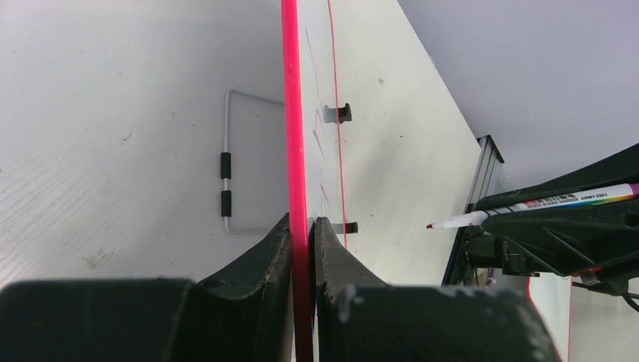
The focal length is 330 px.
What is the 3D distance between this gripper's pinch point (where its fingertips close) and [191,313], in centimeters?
11.4

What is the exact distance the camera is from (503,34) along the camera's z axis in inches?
23.99

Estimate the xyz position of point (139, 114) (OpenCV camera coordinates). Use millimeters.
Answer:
(-158, -63, 287)

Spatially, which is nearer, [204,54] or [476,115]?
[204,54]

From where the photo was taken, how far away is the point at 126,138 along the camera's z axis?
0.278 m

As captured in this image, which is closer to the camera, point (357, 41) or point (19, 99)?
point (19, 99)

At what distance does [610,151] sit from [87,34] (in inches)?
35.44

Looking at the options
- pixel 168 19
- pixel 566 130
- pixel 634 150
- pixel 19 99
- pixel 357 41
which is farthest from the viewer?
pixel 566 130

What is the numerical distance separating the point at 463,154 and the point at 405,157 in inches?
8.54

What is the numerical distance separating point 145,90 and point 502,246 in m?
0.584

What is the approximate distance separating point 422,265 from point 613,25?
49.8 cm

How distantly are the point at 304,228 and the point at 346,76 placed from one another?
1.335 ft

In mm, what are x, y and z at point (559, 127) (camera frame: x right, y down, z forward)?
(515, -122, 686)

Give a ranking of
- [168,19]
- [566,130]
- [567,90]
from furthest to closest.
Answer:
[566,130], [567,90], [168,19]

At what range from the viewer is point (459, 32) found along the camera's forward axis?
25.32 inches

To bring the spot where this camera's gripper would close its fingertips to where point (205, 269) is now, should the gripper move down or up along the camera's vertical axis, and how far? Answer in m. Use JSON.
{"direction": "down", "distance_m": 0.062}

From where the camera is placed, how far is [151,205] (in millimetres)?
283

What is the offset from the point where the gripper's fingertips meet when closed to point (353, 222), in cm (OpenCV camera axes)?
(5.1, 3.2, 27.8)

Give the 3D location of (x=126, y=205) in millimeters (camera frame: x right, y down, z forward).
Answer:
(-160, 17, 270)

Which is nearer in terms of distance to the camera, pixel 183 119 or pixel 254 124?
pixel 183 119

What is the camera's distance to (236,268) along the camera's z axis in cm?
8.5

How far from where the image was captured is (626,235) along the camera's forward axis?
20.6 centimetres

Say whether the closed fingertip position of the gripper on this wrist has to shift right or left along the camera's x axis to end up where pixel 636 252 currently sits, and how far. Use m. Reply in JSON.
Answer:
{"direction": "right", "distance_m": 0.207}

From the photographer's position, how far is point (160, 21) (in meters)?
0.310

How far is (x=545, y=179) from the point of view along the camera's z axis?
31.29 inches

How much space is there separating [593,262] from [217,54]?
37.6cm

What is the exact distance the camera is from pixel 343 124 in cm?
46.0
